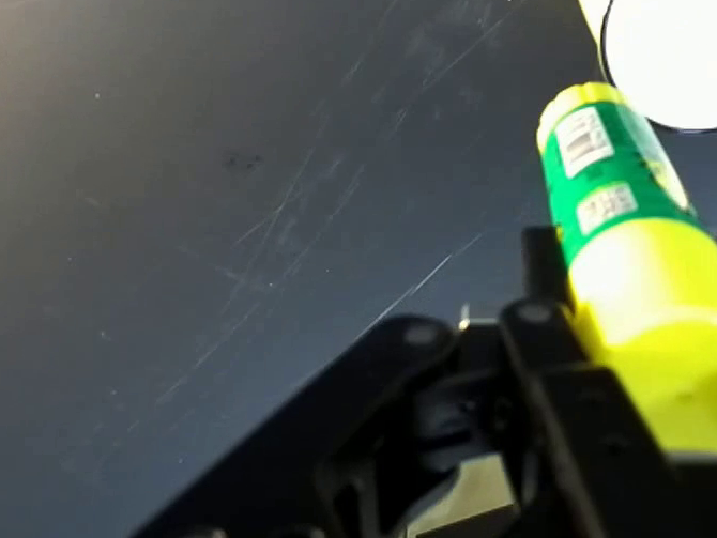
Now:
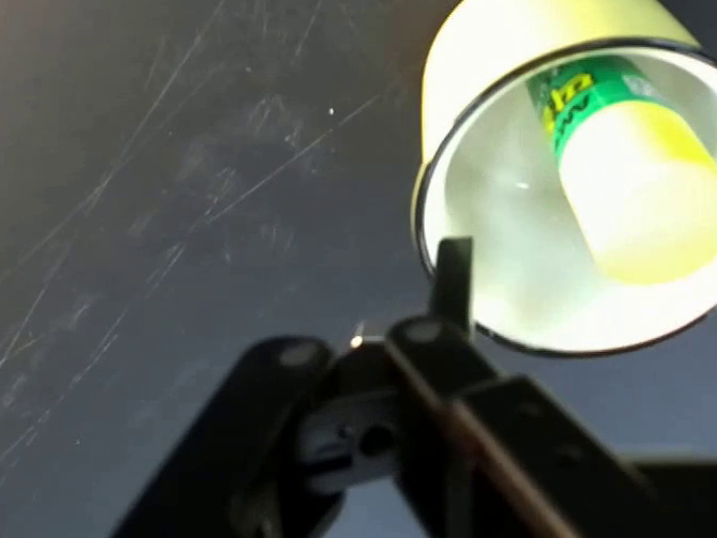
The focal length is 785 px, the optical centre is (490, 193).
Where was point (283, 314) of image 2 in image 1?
[473, 158]
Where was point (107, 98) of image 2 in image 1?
[361, 3]
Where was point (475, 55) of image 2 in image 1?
out of view
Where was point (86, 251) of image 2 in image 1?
[341, 118]
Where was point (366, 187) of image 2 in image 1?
[532, 54]
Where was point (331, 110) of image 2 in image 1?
out of view
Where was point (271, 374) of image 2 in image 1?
on the gripper
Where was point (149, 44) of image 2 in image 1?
out of view
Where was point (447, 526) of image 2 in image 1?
on the gripper
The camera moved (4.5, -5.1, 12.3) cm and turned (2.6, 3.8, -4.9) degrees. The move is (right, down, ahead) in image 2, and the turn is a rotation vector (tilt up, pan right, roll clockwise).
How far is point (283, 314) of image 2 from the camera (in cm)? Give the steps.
Match in image 1: (473, 158)
Lens distortion: small
Corrected for the turn = (473, 158) rotated by (-2.6, -3.8, 4.9) degrees = (422, 190)
Disparity in x = 422 − 283 = 139 px
Pixels from centre = 422 − 490 = -68 px
Depth = (focal length × move right − pixels from centre × move ahead) ÷ disparity = (785 × 4.5 − (-68) × 12.3) ÷ 139 = (3532.5 − (-836.4)) ÷ 139 = 4368.9 ÷ 139 = 31.4 cm
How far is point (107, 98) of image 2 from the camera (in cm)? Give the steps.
Match in image 1: (361, 3)
Lens distortion: small
Corrected for the turn = (361, 3) rotated by (-2.6, -3.8, 4.9) degrees = (324, 26)
Disparity in x = 324 − 107 = 217 px
Pixels from centre = 324 − 490 = -166 px
Depth = (focal length × move right − pixels from centre × move ahead) ÷ disparity = (785 × 4.5 − (-166) × 12.3) ÷ 217 = (3532.5 − (-2041.8)) ÷ 217 = 5574.3 ÷ 217 = 25.7 cm
